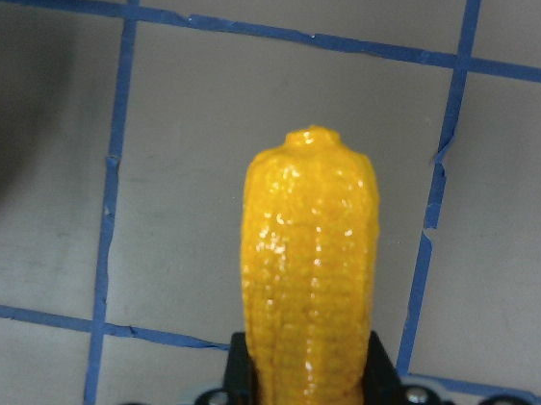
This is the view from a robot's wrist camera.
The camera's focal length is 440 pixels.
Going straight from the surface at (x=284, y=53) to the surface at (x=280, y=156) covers 19.4 cm.
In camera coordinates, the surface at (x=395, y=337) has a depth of 33.6 cm.
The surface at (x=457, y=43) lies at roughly 30.5 cm from the camera.
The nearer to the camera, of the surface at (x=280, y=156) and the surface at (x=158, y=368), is the surface at (x=280, y=156).
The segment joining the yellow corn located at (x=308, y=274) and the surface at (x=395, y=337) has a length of 23.5 cm.
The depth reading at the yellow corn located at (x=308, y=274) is 13.1 cm.
